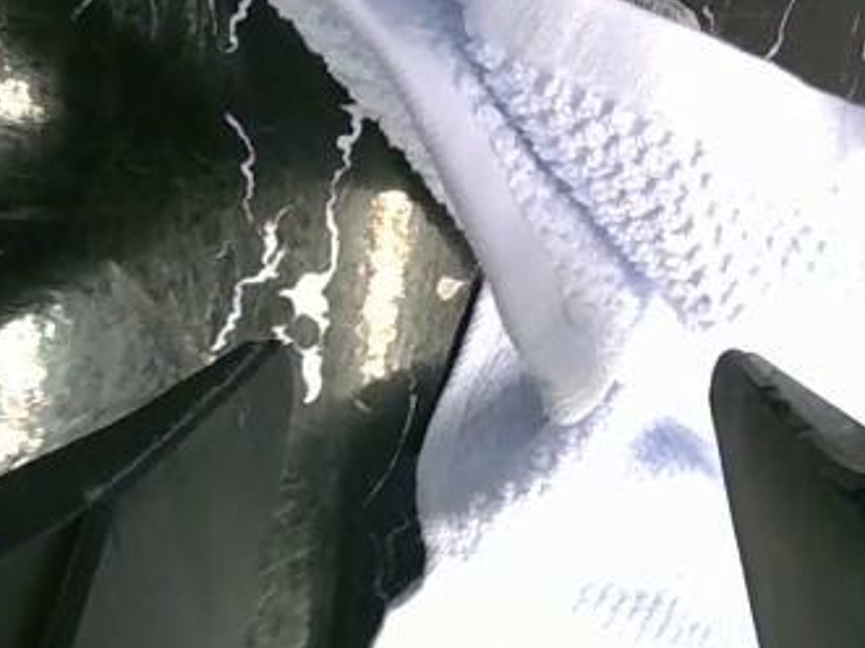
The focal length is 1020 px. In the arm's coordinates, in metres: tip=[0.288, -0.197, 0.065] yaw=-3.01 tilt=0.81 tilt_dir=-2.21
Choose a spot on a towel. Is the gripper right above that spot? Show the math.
Towel: at (662, 202)
Going straight down, the gripper lands at: (328, 274)
Error right in the image ≈ 0.024 m
Error up in the image ≈ 0.025 m
Image right, in the arm's axes = (cos(yaw), sin(yaw)) = (cos(-3.01), sin(-3.01)) = (-0.991, -0.131)
Image up, in the arm's axes = (-sin(yaw), cos(yaw)) = (0.131, -0.991)
Move = error right * image right + error up * image up = 0.024 * (-0.991, -0.131) + 0.025 * (0.131, -0.991) = (-0.021, -0.028) m
Target = tip + move = (0.288, -0.197) + (-0.021, -0.028) = (0.267, -0.225) m
Length of the move = sqrt((-0.021)^2 + (-0.028)^2) = 0.035 m
Lined up (within 0.02 m)? 0.035 >= 0.02, so no
